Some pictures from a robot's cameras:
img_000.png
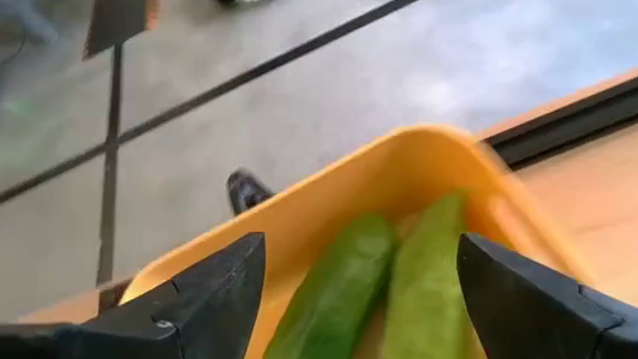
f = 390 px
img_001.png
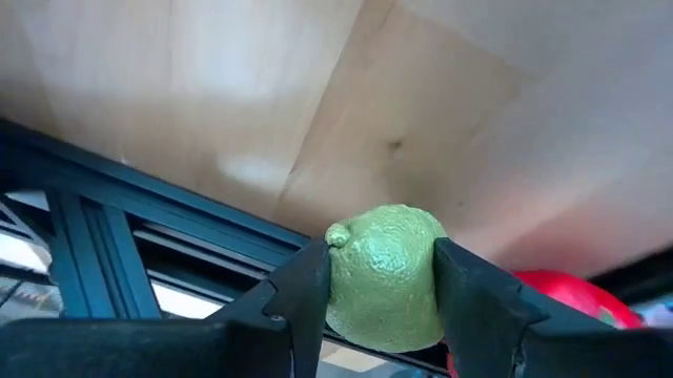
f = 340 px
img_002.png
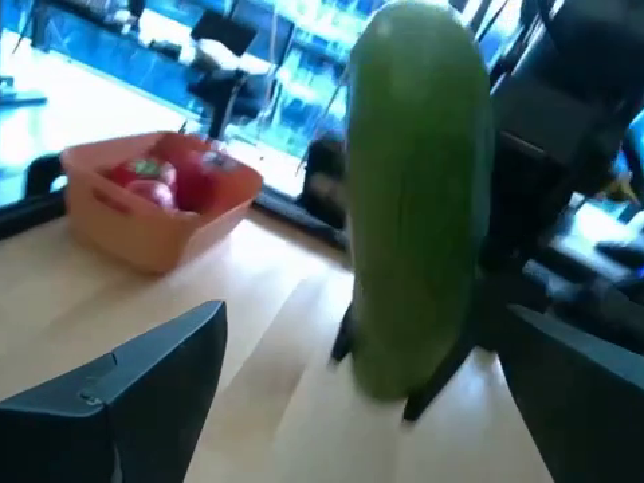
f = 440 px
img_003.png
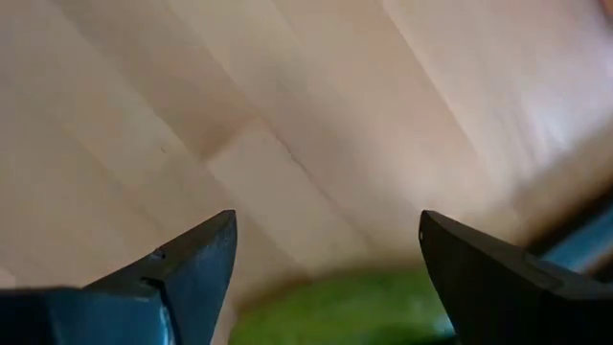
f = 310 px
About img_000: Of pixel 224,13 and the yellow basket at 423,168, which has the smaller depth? Closer: the yellow basket at 423,168
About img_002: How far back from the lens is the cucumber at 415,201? It's 11 centimeters away.
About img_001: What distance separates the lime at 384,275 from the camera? That's 9 centimeters.
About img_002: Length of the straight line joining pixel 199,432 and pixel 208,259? Around 39 centimeters, point to point.
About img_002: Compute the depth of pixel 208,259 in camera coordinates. Maybe 46 centimeters.
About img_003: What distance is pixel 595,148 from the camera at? It's roughly 20 centimeters from the lens.
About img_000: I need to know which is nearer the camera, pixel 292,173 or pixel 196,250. Pixel 196,250 is in front.
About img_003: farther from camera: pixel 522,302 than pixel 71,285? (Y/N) N
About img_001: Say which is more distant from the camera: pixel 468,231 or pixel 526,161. Pixel 468,231.
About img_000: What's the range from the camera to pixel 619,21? About 120 centimeters.
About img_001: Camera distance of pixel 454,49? About 9 centimeters from the camera.
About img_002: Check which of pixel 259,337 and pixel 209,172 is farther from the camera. That's pixel 209,172.
